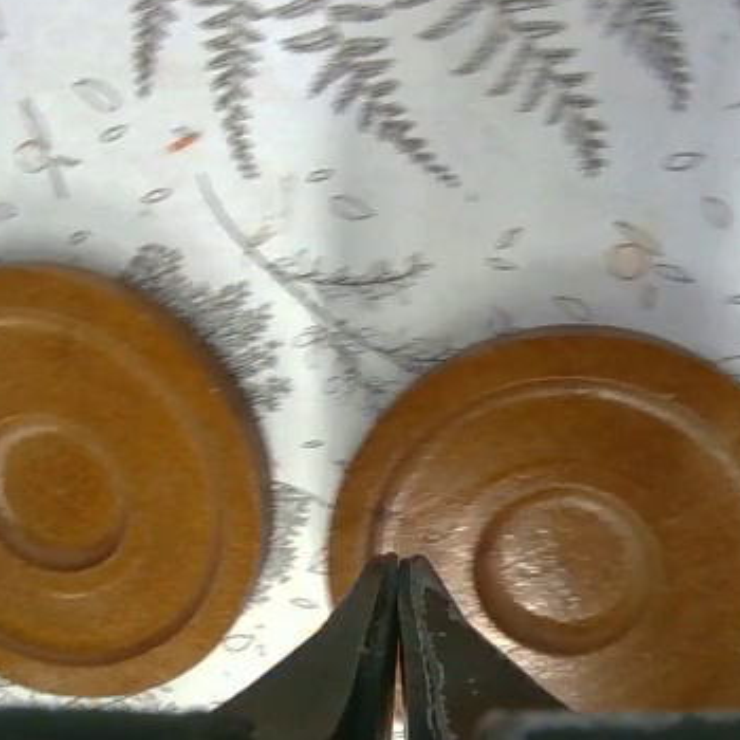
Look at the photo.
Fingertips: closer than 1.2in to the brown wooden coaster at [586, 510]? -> no
